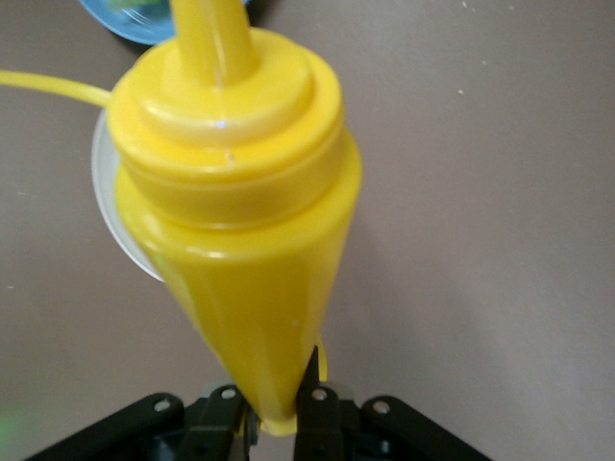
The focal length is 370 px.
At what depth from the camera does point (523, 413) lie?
306 millimetres

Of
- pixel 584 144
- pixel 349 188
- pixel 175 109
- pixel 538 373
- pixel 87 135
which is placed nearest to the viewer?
pixel 175 109

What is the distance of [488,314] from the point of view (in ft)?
0.97

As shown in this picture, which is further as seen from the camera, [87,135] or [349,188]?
[87,135]

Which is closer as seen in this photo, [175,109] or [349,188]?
[175,109]

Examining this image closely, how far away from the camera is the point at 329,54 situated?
0.28 m

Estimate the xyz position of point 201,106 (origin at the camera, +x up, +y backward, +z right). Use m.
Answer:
(0.019, -0.056, -0.017)

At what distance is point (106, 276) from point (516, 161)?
0.38 metres

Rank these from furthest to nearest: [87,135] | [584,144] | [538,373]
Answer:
[87,135]
[538,373]
[584,144]

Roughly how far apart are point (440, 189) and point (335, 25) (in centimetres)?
14.7

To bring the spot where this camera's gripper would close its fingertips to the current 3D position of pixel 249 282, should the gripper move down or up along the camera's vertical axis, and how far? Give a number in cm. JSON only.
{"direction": "up", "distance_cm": 5.1}

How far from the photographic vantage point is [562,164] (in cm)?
26.3

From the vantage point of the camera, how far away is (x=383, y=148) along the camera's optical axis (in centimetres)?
28.8

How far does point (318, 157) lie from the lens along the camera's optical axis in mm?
63

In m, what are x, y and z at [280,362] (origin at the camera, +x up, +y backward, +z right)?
(-0.034, -0.097, -0.008)

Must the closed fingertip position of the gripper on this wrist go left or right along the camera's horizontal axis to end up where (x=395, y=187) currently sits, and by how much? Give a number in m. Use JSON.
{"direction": "right", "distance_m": 0.078}

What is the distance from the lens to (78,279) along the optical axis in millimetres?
382

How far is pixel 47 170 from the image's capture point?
0.36 metres

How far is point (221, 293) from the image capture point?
67 millimetres

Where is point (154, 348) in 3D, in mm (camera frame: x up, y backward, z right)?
(-119, -378, -159)

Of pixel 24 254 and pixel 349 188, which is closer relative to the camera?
pixel 349 188

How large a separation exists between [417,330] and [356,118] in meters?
0.18

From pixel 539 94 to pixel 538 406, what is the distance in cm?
24.5

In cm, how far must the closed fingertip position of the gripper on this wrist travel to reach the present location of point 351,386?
19.5

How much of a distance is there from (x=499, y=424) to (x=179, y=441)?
30.4 cm

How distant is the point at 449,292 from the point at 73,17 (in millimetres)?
399

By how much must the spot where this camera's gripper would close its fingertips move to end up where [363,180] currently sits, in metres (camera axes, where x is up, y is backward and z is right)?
(0.101, -0.133, 0.054)
